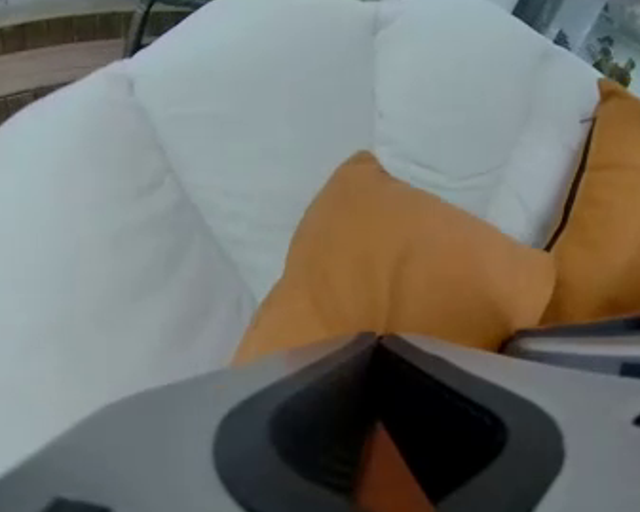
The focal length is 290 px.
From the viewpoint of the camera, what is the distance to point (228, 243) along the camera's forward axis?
256 mm

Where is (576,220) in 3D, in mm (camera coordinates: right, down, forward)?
(227, -22, 192)

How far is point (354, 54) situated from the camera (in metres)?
0.25

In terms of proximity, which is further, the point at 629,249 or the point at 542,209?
the point at 542,209

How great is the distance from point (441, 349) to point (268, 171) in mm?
205

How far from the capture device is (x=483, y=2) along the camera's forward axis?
237mm

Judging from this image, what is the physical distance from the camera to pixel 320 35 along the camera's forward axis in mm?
229

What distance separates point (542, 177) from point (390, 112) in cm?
21.2

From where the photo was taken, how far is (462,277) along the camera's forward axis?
134 millimetres

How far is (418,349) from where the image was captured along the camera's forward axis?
98 millimetres

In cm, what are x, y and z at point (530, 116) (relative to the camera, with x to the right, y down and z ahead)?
(26.3, -17.0, 26.8)

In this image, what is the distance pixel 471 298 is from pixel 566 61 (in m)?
0.39

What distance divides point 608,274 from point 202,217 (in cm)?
34.3

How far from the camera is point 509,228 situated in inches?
12.39

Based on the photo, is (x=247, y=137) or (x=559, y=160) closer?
(x=247, y=137)

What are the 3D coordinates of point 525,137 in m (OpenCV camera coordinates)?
(0.254, -0.142, 0.277)

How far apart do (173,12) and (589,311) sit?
0.57 meters

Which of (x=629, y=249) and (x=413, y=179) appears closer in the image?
(x=629, y=249)

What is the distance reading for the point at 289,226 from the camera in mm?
264

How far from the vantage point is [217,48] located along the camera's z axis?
208 mm
